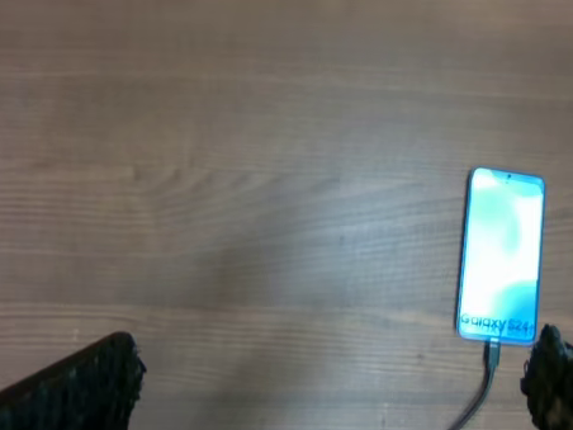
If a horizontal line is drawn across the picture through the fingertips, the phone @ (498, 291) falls above it.
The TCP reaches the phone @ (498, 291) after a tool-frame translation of 0.147m right, 0.164m down and 0.241m forward.
